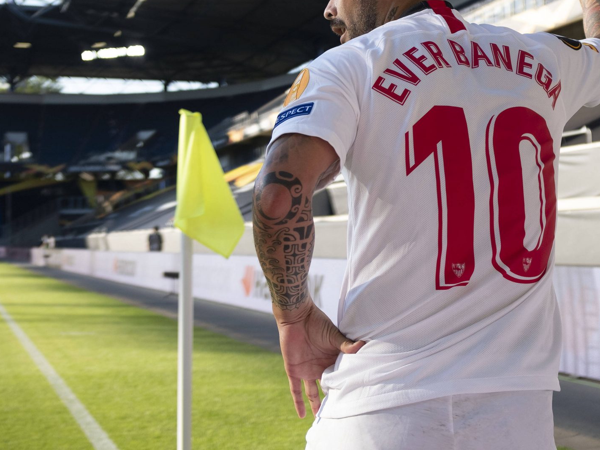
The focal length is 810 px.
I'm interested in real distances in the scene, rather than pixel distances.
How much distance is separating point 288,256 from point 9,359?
27.6 feet

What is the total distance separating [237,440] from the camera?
555 cm

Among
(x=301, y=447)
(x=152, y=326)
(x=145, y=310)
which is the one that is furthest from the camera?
(x=145, y=310)

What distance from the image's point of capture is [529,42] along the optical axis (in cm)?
177

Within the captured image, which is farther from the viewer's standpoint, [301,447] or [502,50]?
[301,447]

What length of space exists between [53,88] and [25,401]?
62734mm

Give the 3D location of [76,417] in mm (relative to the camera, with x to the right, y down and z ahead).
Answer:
(-1706, 1466, 6293)

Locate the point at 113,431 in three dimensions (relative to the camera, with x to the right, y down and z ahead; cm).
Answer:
(-132, 145, 581)

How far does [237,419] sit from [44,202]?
51.4 metres

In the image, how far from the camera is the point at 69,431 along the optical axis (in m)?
5.80

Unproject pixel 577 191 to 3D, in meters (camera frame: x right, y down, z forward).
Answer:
(3.06, -0.38, 8.95)

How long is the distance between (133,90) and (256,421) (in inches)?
1987

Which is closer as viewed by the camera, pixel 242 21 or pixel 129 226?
pixel 129 226

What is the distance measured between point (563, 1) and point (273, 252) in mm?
19230

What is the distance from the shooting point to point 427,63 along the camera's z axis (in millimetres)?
1565

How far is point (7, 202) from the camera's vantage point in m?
54.4

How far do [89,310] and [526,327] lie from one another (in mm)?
14566

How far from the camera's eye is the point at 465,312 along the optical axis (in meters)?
1.57

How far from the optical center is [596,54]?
76.5 inches

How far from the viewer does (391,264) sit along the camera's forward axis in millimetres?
1562

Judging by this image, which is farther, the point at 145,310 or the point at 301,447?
the point at 145,310

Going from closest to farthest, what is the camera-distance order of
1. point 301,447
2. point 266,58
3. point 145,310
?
point 301,447
point 145,310
point 266,58

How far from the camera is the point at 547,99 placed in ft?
5.72
